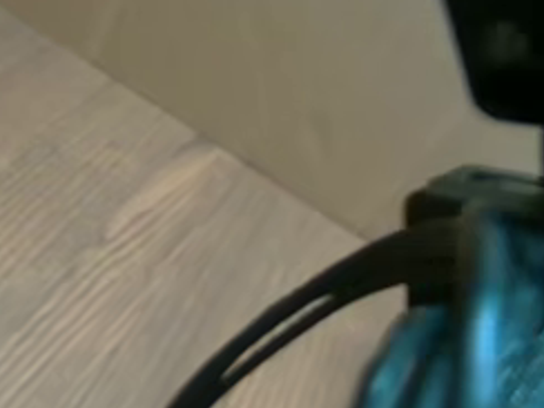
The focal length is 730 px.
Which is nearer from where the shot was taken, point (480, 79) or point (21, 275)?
point (480, 79)

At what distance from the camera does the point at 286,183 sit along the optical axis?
888 millimetres

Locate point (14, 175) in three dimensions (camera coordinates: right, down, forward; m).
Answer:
(-0.247, -0.029, 0.668)

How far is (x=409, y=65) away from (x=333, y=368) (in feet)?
1.05

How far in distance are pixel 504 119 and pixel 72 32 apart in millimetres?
784

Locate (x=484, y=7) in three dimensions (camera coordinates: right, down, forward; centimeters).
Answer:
(3.9, -3.6, 14.8)

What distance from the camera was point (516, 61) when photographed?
15.2 cm

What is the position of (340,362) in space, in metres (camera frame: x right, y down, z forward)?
(0.063, 0.153, 0.711)

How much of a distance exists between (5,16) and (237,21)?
0.952 ft

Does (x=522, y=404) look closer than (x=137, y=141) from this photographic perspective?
Yes

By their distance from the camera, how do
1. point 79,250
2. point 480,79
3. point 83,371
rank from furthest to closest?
1. point 79,250
2. point 83,371
3. point 480,79

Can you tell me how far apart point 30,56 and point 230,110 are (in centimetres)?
24.2

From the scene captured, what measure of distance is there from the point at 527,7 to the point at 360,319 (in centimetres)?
65.6

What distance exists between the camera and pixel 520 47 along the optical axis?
0.15m

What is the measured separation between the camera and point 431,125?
0.81 meters

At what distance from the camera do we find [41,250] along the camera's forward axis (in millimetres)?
614

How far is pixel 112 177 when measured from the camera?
0.74 metres

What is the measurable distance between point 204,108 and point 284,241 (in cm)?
19.0

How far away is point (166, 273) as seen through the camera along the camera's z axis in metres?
0.68

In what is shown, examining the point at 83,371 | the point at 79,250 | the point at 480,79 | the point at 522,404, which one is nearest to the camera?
the point at 522,404

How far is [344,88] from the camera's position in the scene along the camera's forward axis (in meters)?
0.82

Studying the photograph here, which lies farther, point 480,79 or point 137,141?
point 137,141

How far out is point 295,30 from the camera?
2.624 feet
